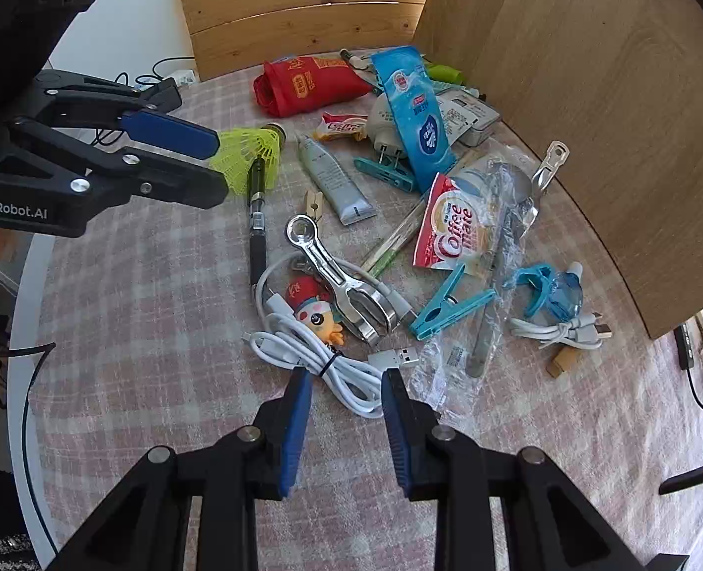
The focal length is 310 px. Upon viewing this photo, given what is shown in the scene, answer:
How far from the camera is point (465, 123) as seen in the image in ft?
0.798

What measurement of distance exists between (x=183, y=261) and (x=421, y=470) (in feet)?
0.684

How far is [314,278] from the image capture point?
0.187 meters

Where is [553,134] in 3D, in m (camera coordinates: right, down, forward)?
(0.208, -0.157, 0.235)

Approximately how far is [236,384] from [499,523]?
18.1cm

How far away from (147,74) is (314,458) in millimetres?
571

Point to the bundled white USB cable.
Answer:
[325,363]

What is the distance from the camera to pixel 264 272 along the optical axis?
19.2cm

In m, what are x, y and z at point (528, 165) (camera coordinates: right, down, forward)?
(0.159, -0.108, 0.225)

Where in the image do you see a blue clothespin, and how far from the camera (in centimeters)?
(449,303), 17.2 centimeters

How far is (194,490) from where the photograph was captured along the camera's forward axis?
6.0 centimetres

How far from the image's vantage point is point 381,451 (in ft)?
0.486

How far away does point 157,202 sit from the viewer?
0.234 m

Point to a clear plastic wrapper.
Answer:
(449,363)

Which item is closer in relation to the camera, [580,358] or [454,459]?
[454,459]

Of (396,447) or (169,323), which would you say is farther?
(169,323)

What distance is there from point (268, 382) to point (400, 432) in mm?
105

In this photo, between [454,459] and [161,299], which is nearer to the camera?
[454,459]

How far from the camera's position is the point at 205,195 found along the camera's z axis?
12.1 centimetres

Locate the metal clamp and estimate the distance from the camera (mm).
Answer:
[340,284], 178 mm

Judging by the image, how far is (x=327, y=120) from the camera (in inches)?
10.92
